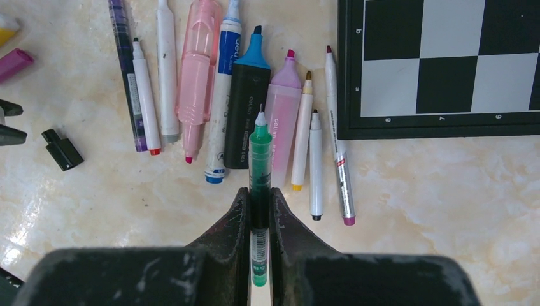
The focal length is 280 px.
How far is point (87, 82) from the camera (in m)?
0.211
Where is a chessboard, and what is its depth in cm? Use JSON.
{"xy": [439, 67], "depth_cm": 17.4}
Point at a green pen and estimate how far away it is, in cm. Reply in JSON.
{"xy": [261, 137], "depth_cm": 10.8}
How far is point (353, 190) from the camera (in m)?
0.217
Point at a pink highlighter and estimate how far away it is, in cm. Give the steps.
Pixel: (201, 44)
Opposite edges: (179, 79), (212, 83)
Size in pixels = √((212 - 179)² + (83 - 79)²) = 33 px
Real size ≈ 2.3 cm
Depth = focal length × real size / size in pixels = 280 × 2.3 / 33 = 19.5 cm
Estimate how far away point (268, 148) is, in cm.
11.1
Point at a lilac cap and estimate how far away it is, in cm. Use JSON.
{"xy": [17, 60], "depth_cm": 20.0}
